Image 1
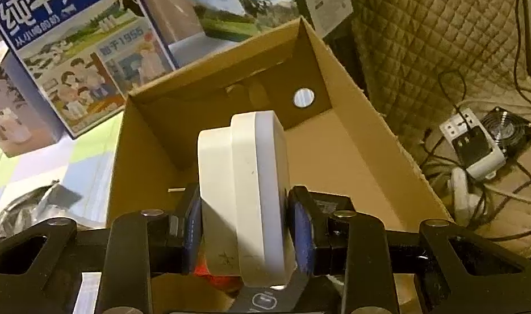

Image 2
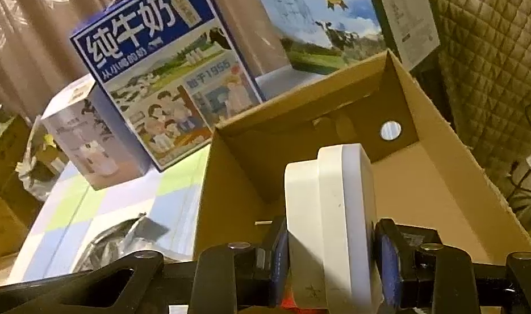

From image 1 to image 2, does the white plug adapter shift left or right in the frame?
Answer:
Right.
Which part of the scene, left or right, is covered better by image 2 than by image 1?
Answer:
Left.
